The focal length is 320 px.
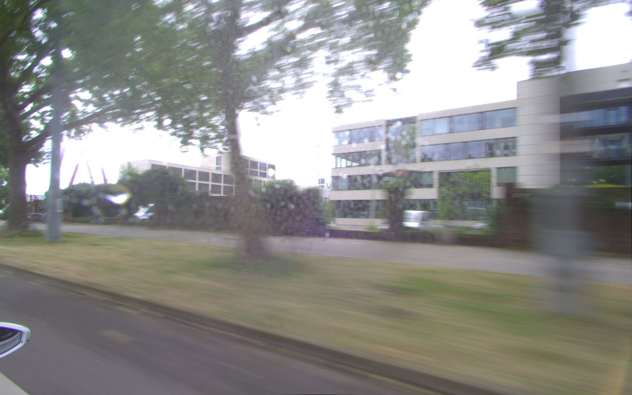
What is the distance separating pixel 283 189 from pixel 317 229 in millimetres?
3137

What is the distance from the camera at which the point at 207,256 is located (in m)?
9.68

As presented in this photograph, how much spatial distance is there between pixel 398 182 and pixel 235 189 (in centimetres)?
939

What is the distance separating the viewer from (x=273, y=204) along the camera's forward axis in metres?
19.0

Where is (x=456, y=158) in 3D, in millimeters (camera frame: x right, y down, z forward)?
(22324, -6894, 51431)

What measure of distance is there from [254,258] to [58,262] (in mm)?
5080

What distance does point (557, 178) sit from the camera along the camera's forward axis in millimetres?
4796

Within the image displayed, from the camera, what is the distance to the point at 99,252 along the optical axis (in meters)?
10.2

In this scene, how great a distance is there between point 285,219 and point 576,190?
15.0 metres

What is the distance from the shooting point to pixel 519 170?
1641 inches

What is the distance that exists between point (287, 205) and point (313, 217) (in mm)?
2065

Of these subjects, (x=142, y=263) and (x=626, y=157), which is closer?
(x=142, y=263)

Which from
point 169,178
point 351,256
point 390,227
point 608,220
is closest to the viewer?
point 351,256

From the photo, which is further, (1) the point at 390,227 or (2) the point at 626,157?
(2) the point at 626,157

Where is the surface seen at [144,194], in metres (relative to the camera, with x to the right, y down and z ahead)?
(-14.92, -0.76, 28.06)

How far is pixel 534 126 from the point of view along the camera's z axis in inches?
1616

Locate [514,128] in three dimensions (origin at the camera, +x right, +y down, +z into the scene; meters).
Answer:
(25.84, -9.44, 42.13)

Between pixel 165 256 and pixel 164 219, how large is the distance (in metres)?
16.6

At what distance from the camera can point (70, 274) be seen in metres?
6.57

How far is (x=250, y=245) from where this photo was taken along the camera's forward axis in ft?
25.2

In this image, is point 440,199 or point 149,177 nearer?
point 149,177

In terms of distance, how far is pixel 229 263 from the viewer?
766 centimetres

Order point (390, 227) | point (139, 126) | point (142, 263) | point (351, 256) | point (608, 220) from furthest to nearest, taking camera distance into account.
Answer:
point (139, 126) > point (390, 227) > point (608, 220) > point (351, 256) > point (142, 263)
